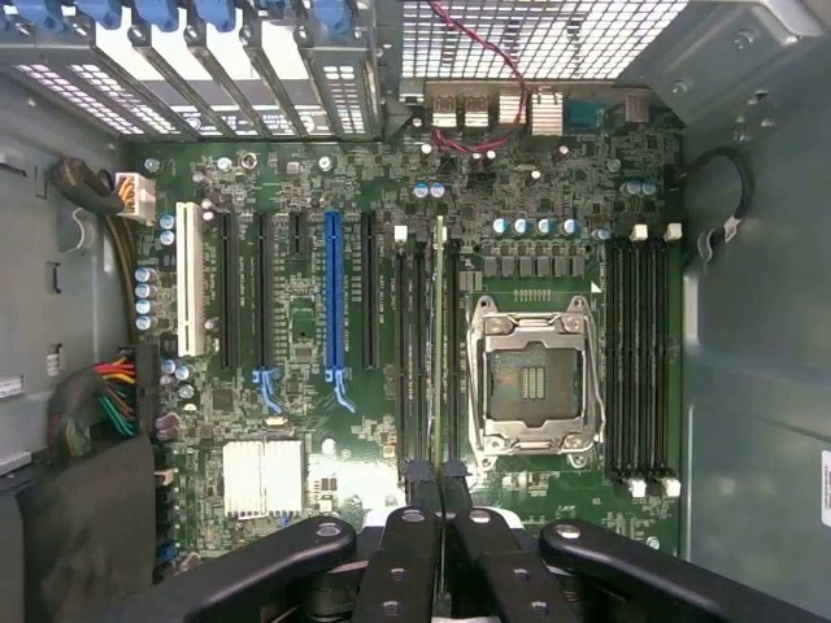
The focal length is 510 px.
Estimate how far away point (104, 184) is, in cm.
26.3
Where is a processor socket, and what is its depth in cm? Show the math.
Location: (535, 403)
Edge pixels: (534, 313), (536, 454)
Size in pixels = √((536 - 534)² + (454 - 313)²) = 141 px
Actual size ≈ 8.3 cm
Depth = focal length · actual size / size in pixels = 510 · 8.3 / 141 = 30.0 cm
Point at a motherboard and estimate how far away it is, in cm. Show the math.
Location: (365, 308)
Edge pixels: (162, 350), (680, 333)
Size in pixels = √((680 - 162)² + (350 - 333)²) = 518 px
Actual size ≈ 30.5 cm
Depth = focal length · actual size / size in pixels = 510 · 30.5 / 518 = 30.0 cm
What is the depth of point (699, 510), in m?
0.293
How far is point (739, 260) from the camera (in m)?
0.257
